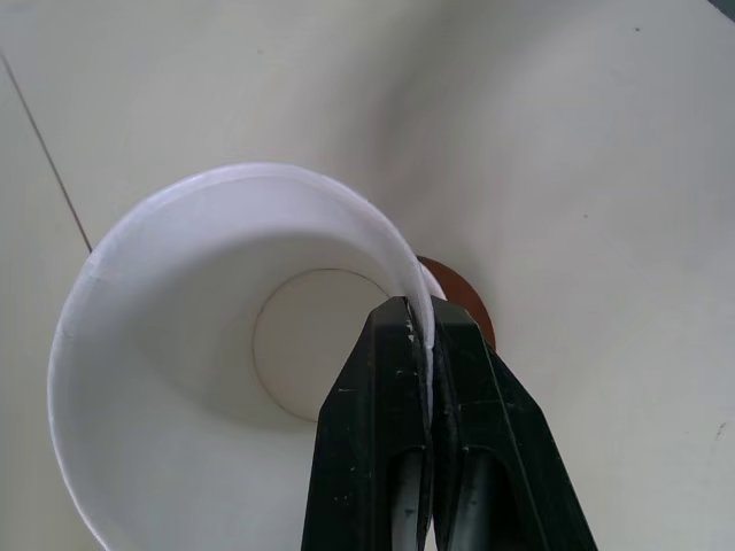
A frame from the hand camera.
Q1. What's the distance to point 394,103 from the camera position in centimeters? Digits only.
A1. 25.8

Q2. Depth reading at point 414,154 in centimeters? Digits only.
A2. 25.0

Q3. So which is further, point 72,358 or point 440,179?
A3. point 440,179

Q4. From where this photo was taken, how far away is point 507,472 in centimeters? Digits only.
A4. 5.6

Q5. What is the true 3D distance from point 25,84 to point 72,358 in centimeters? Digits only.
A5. 36.9

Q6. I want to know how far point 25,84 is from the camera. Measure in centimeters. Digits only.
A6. 34.3

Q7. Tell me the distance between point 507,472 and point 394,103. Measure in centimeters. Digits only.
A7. 23.7

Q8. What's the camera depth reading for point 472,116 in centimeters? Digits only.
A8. 24.6

